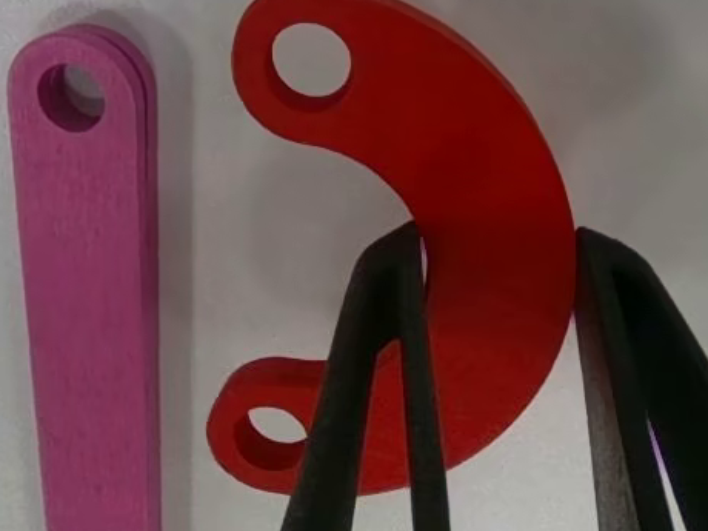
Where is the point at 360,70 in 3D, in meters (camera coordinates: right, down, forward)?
(0.001, -0.022, 0.115)

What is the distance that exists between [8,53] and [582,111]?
3.14 inches

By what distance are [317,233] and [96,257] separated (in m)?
0.032

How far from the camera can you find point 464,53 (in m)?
0.112

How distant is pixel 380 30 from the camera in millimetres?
113

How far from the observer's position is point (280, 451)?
0.492 feet

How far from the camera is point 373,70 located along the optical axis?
0.115m

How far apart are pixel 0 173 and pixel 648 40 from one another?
0.094m

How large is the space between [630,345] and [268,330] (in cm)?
6.8

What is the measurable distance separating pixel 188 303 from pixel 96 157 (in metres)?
0.028

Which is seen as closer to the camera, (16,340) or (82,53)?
(82,53)

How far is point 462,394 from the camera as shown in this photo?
13.1cm

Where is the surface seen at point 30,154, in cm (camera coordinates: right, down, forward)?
(-4.4, -1.5, 14.1)

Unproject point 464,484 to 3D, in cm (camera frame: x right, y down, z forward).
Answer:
(1.8, 3.6, 16.1)

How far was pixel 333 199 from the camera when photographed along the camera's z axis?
0.472 ft

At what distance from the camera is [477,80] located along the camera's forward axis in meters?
0.112

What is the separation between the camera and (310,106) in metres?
0.120

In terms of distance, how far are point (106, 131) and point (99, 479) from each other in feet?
0.195

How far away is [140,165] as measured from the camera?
0.460 feet
